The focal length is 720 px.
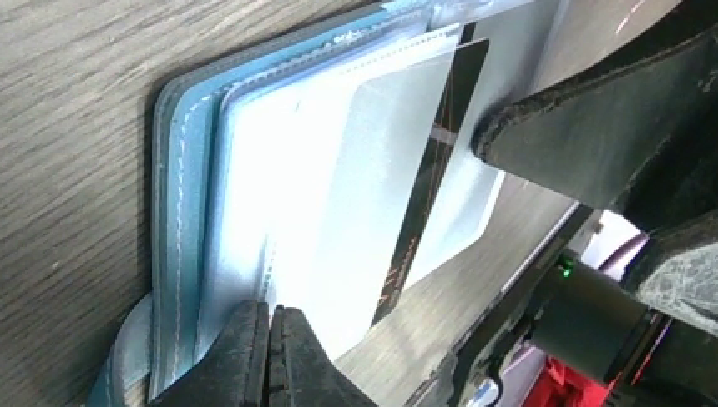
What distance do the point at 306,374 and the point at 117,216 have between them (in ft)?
0.129

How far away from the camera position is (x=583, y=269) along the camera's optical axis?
462mm

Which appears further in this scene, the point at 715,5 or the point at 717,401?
the point at 717,401

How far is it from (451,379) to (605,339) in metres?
0.101

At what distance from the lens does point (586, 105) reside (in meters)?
0.215

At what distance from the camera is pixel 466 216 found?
0.231m

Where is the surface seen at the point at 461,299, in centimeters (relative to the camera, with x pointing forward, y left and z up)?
(34.3, -4.7, -4.5)

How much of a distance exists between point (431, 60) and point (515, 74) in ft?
0.189

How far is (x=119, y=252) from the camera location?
4.49 inches

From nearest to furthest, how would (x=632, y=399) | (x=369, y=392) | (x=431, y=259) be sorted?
1. (x=431, y=259)
2. (x=369, y=392)
3. (x=632, y=399)

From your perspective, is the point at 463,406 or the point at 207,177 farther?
the point at 463,406

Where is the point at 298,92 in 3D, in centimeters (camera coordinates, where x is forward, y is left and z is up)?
(12.1, 1.1, 1.9)

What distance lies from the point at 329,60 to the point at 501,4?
0.065 metres

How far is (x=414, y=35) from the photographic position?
149 mm

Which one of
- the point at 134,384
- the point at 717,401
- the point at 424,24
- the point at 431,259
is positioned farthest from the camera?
the point at 717,401

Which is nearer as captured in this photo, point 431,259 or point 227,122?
point 227,122

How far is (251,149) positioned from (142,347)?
4.2cm

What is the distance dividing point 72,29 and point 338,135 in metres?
0.062

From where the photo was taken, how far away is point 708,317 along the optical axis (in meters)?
0.172

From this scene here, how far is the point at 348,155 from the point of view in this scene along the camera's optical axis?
0.145 metres

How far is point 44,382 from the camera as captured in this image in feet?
0.370

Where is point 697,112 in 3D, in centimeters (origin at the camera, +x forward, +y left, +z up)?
(23.9, -10.4, 2.8)

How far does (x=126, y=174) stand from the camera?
10.7 centimetres
